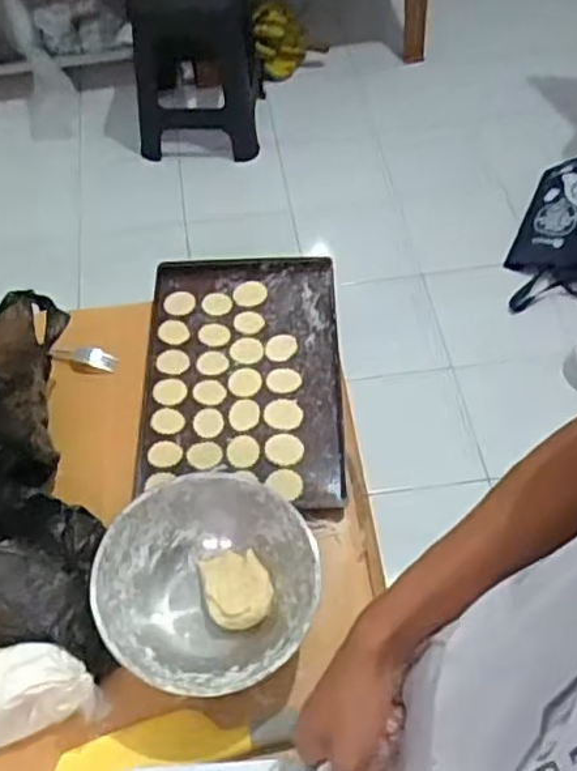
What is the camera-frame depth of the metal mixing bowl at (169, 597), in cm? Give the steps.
Edge pixels: (90, 585), (321, 585)
Actual span across the view ≈ 23.4 cm
Span in pixels = 321 − 90 = 231 px
Focal length ≈ 780 px
Distance = focal length × actual span / span in pixels = 780 × 23.4 / 231 = 79.0 cm
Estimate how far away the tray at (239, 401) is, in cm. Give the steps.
Edge pixels: (302, 257), (302, 512)
Actual span across the view ≈ 31.8 cm
Span in pixels = 512 − 257 = 255 px
Distance = focal length × actual span / span in pixels = 780 × 31.8 / 255 = 97.3 cm
